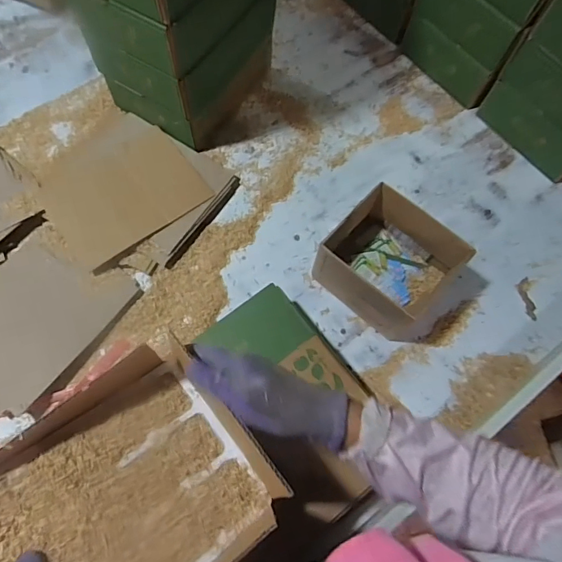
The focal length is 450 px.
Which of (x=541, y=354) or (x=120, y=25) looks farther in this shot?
(x=541, y=354)

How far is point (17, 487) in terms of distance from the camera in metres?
0.389

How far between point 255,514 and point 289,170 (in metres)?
0.555

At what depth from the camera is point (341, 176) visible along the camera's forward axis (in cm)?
79.9

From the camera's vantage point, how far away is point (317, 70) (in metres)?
0.870

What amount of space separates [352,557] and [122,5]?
2.095 feet

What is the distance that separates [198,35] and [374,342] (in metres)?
0.505

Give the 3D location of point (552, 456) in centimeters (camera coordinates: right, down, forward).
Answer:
(75.7, 49.1, 131.6)

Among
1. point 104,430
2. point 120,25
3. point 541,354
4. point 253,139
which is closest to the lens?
point 104,430

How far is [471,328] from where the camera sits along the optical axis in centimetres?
70.8

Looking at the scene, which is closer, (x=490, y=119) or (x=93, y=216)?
(x=93, y=216)

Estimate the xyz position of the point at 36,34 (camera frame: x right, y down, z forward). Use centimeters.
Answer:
(-50.4, -50.7, 87.6)

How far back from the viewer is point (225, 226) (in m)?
0.745

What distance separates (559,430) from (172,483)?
150.6 cm

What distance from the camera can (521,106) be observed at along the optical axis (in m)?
0.773

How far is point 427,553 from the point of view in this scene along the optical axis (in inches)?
11.22

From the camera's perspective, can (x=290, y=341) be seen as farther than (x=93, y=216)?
No

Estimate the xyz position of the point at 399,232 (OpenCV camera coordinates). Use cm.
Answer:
(18.5, -8.0, 72.2)

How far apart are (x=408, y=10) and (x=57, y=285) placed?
0.793 metres

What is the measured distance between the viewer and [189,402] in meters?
0.481

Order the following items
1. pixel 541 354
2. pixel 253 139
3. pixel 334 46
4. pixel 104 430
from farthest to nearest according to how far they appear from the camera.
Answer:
1. pixel 334 46
2. pixel 253 139
3. pixel 541 354
4. pixel 104 430

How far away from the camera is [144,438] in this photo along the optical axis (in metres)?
0.444

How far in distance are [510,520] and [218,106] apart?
0.701 metres
